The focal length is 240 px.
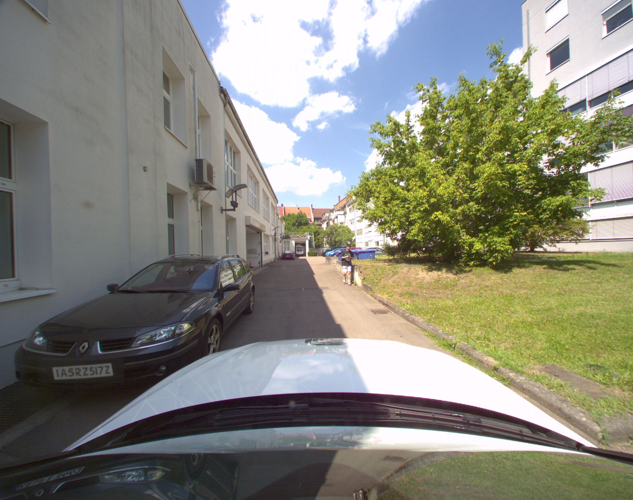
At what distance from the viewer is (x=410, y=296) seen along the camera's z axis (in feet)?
21.9

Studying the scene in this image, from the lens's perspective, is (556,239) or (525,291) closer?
(525,291)

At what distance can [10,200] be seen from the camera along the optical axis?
10.8ft

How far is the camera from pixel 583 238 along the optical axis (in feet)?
50.5

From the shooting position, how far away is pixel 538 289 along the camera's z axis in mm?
5871

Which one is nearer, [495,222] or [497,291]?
[497,291]

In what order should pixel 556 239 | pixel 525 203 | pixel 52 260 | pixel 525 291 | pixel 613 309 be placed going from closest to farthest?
pixel 52 260, pixel 613 309, pixel 525 291, pixel 525 203, pixel 556 239

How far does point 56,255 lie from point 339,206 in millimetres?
76254

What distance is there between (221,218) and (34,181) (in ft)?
23.1

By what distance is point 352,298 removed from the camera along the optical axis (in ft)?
25.0

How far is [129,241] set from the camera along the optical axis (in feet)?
15.2

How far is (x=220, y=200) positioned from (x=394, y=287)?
7901 mm

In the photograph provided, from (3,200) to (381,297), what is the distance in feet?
25.0

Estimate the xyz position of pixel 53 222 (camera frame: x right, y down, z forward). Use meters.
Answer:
(-3.73, -0.36, 3.30)

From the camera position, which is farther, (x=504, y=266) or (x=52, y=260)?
(x=504, y=266)

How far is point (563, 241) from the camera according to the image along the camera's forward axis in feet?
48.9

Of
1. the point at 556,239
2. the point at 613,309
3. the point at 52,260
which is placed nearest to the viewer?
the point at 52,260

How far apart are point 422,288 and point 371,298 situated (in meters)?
1.58

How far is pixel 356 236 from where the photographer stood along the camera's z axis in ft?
192

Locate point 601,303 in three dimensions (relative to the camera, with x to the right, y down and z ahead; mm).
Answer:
(5668, 1099, 4780)

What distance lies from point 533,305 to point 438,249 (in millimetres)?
4404

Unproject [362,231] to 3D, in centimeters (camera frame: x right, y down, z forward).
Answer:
(949, -378, 5414)

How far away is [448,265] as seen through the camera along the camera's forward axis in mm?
9234
